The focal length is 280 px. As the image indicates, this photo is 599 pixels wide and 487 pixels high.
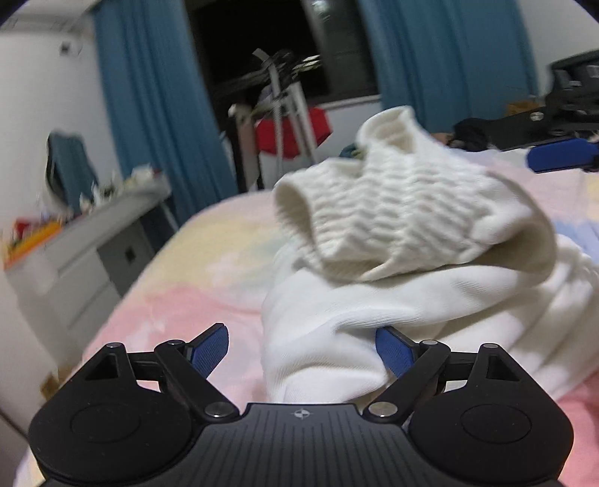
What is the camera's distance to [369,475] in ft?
0.137

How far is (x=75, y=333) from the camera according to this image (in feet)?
2.977

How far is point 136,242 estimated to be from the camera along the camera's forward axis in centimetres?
199.3

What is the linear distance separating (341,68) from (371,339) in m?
2.179

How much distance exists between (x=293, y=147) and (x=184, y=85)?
3.756ft

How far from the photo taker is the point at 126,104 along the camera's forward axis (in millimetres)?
1778

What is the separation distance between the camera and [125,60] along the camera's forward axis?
1.573 m

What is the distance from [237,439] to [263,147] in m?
1.656

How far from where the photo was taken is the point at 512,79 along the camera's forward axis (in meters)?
1.285

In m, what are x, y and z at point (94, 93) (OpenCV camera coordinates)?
(-1.791, -1.415, 1.558)

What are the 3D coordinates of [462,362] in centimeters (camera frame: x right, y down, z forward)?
(5.6, 3.6, 8.3)

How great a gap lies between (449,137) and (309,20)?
1.380m

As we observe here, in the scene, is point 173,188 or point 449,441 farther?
point 173,188

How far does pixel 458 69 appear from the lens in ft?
4.479

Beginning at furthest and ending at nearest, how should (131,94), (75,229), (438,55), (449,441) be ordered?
(131,94)
(438,55)
(75,229)
(449,441)

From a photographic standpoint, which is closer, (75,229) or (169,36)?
(75,229)

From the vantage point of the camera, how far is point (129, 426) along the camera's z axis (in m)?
0.047

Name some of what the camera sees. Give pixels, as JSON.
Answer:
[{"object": "ribbed elastic waistband", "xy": [378, 210]}, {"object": "pastel bedsheet", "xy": [180, 285]}, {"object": "white garment", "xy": [393, 296]}]
